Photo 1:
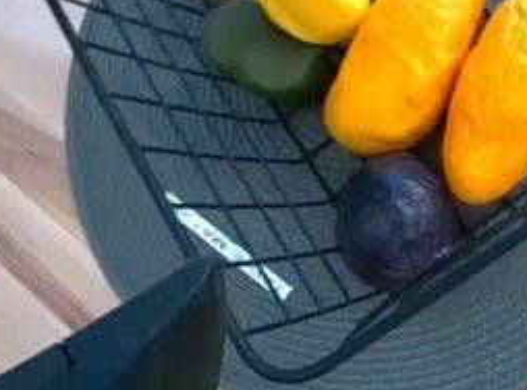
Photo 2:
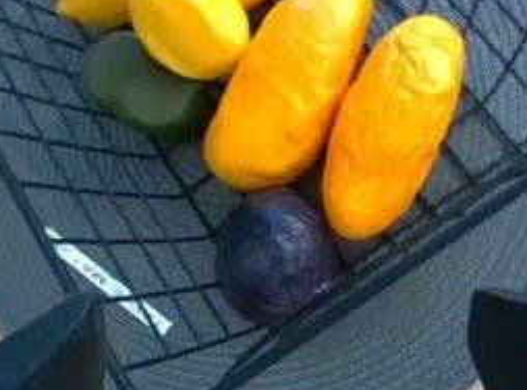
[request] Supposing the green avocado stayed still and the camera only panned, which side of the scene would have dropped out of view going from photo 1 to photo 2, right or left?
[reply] left
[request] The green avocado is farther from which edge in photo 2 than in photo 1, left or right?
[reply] right
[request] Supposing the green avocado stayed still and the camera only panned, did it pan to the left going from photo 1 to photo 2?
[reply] no
